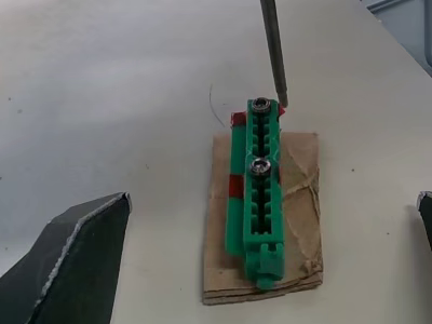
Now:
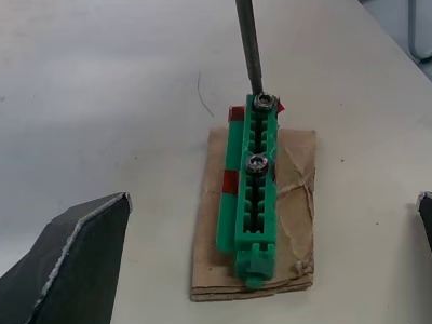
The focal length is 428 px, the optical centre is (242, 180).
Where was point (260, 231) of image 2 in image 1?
[268, 232]
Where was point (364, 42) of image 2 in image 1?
[374, 50]
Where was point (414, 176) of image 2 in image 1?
[423, 183]
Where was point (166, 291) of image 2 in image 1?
[175, 295]
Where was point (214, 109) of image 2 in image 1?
[224, 118]
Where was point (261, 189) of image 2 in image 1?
[267, 191]
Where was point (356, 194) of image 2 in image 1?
[365, 201]
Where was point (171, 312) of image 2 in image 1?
[179, 317]
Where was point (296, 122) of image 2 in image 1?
[305, 130]
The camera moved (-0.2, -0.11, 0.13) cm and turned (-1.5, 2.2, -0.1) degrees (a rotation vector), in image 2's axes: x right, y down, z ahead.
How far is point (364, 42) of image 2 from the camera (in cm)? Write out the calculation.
Match in image 1: (374, 50)
Lens distortion: small
Without the rotation = (374, 50) rotated by (1.5, -2.2, 0.1) degrees = (357, 39)
Disparity in x = 357 - 364 = -7 px, too small to triangulate
Depth ≈ 15.0 cm
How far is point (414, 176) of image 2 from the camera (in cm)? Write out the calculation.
Match in image 1: (423, 183)
Lens distortion: small
Without the rotation = (423, 183) rotated by (1.5, -2.2, 0.1) degrees = (404, 172)
Disparity in x = 404 - 414 = -10 px
Pixels from centre = 404 - 242 = 162 px
Depth = (focal length * move right - pixels from centre * move ahead) / disparity = (428 * (-0.2) - 162 * 0.13) / (-10) = (-85.6 - 21.06) / (-10) = -106.66 / (-10) = 10.7 cm
